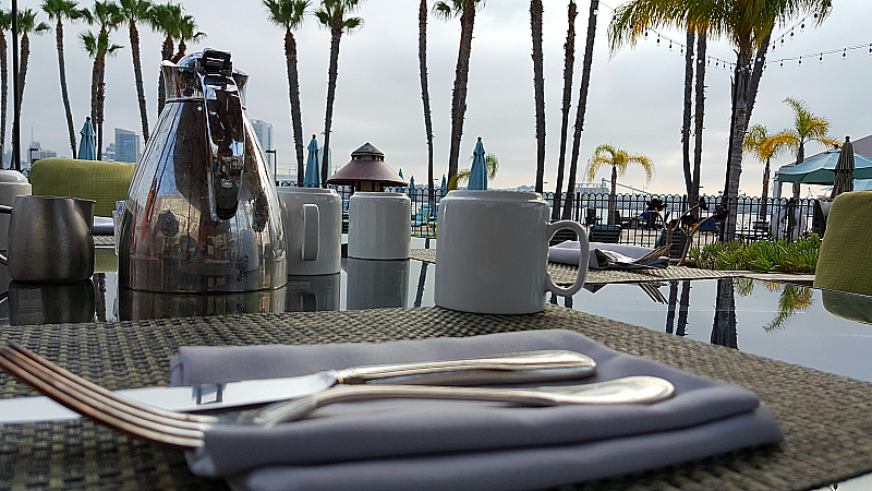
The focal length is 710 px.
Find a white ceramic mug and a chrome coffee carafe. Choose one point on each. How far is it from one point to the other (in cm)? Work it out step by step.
White ceramic mug: pixel (498, 252), depth: about 58.8 cm
Chrome coffee carafe: pixel (203, 191), depth: about 61.5 cm
Gap across the image: about 25.9 cm
Depth gap = 61.5 - 58.8 = 2.7 cm
Total distance = sqrt(gap across the image^2 + depth gap^2) = sqrt(25.9^2 + 2.7^2) = 26.0 cm
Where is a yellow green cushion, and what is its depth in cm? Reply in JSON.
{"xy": [83, 181], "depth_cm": 167.5}
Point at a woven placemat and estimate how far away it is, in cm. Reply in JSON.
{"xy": [605, 275], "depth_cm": 87.1}
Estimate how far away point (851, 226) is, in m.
1.433
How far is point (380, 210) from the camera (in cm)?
90.1
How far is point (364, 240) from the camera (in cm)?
93.5
